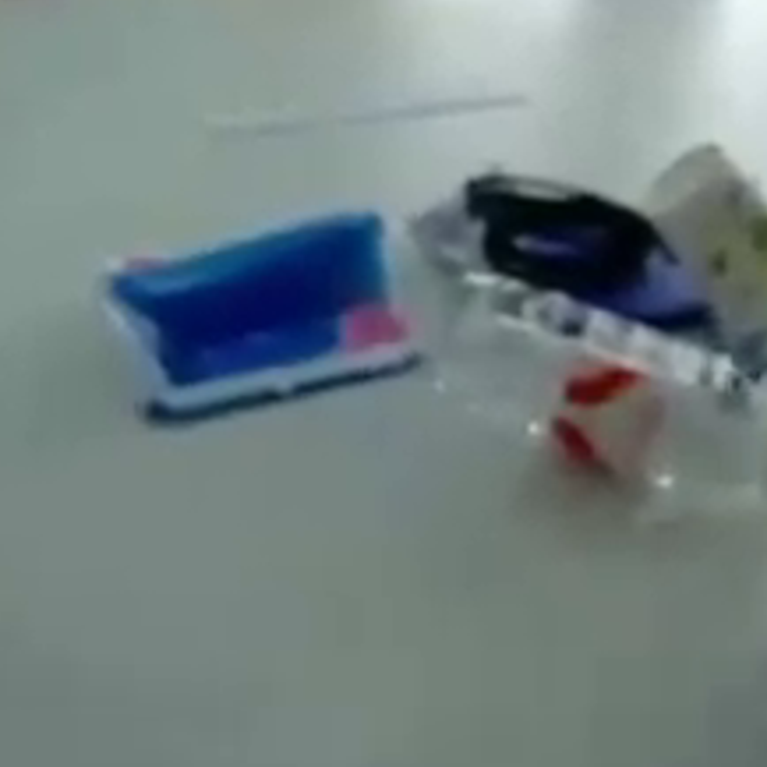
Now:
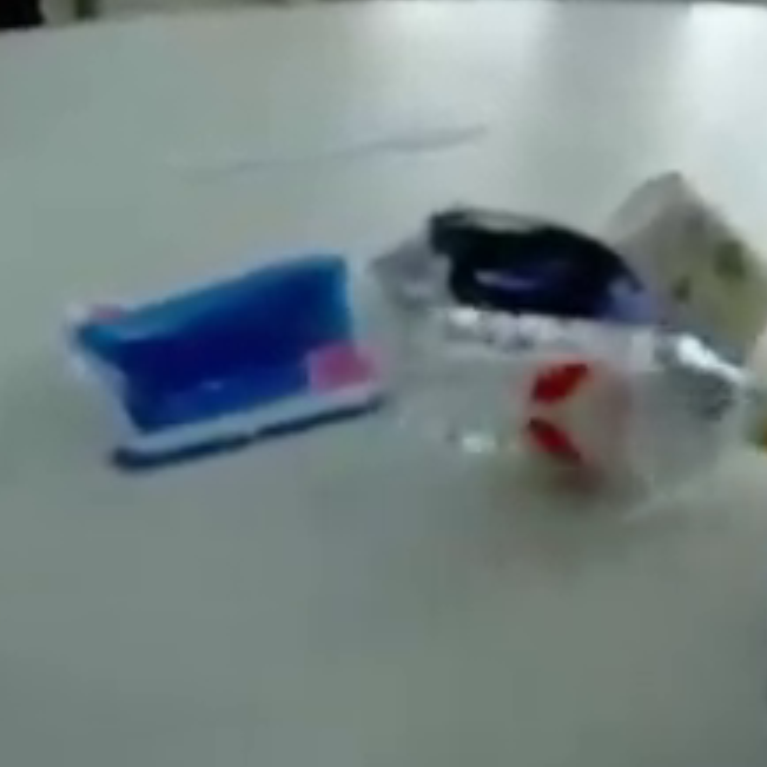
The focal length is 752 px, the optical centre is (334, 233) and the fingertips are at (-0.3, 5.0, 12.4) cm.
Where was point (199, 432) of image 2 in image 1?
[232, 388]
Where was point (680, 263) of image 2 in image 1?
[717, 236]
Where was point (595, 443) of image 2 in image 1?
[628, 416]
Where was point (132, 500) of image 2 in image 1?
[161, 455]
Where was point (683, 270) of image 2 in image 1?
[721, 243]
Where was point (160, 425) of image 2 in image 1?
[193, 379]
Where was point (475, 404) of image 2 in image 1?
[510, 370]
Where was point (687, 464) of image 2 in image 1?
[717, 442]
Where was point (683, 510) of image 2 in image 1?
[711, 490]
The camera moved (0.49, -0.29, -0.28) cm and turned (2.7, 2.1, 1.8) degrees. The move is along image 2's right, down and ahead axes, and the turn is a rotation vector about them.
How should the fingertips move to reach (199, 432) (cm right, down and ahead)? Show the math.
In image 1: (232, 388)
Lens distortion: small
Corrected for the turn = (232, 388) rotated by (-2.7, -2.1, -1.8) degrees = (208, 430)
Parallax in x = 208 - 199 = 9 px, too small to triangulate
Depth: about 31.2 cm
Right of the camera: about -5.8 cm
Down from the camera: about 8.6 cm
Offset = (right, down, depth) - fingertips = (-5.8, 8.6, 31.2) - (-0.3, 5.0, 12.4) = (-5.5, 3.6, 18.8) cm
If I closed now, would that point be between the fingertips? no
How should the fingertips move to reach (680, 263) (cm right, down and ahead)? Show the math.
In image 1: (717, 236)
Lens distortion: too large to triangulate
Depth: about 32.9 cm
Right of the camera: about 16.4 cm
Down from the camera: about 1.4 cm
Offset = (right, down, depth) - fingertips = (16.4, 1.4, 32.9) - (-0.3, 5.0, 12.4) = (16.7, -3.6, 20.5) cm
If I closed now, would that point be between the fingertips? no
